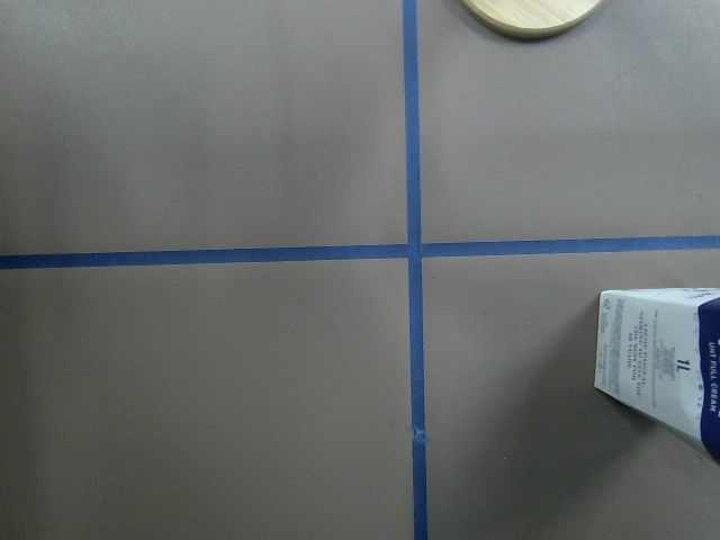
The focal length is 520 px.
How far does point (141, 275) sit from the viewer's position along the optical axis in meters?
0.377

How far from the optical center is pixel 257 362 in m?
0.380

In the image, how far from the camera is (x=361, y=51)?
0.368 meters

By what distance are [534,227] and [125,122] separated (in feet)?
0.988

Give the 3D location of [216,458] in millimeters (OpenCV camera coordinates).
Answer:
(-105, 136, 383)

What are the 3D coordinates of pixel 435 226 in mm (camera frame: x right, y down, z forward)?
(54, -33, 374)

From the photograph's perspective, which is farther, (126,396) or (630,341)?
(126,396)

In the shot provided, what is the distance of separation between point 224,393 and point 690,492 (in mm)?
349

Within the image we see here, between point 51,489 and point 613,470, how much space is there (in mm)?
414

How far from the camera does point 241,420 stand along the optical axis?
15.03 inches

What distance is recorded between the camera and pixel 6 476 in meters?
0.385

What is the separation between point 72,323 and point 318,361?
0.593 ft

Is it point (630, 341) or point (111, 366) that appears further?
point (111, 366)

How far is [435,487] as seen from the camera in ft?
1.258

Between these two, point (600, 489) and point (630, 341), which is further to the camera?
point (600, 489)

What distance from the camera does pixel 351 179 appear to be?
0.373m

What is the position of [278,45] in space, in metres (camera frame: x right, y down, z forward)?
(-0.058, -0.160, 0.368)

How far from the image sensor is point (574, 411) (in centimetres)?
38.0

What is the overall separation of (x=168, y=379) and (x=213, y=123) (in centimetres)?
18.8

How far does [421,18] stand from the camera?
36.6 cm

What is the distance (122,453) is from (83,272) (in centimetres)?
13.5
